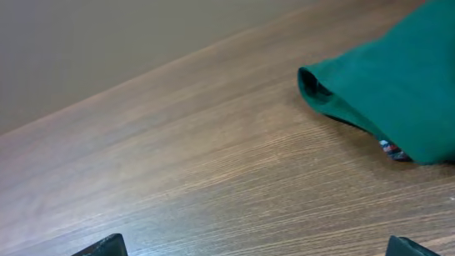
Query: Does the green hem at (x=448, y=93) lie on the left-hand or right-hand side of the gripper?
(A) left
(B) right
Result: (B) right
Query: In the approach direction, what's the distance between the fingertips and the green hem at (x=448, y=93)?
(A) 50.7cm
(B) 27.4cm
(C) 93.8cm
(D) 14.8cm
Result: (D) 14.8cm
